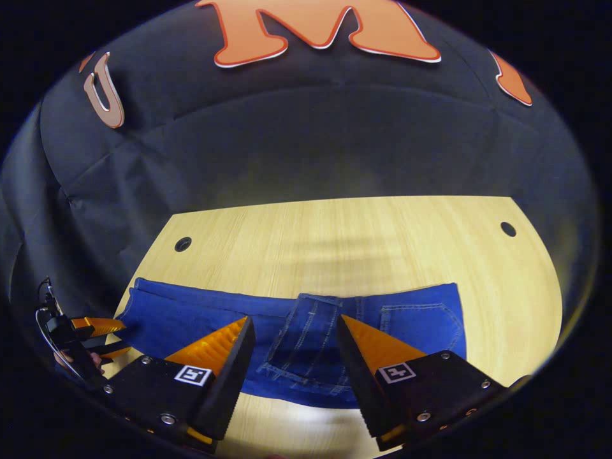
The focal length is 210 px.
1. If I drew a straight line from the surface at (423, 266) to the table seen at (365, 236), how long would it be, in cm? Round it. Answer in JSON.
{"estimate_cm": 14}
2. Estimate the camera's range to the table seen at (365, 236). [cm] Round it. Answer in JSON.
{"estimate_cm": 41}
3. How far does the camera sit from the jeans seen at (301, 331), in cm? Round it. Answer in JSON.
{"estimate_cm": 26}
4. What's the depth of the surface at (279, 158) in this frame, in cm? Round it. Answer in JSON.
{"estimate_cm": 39}
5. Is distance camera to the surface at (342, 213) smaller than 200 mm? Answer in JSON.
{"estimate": false}
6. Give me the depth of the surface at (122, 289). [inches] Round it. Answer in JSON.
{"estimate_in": 27}
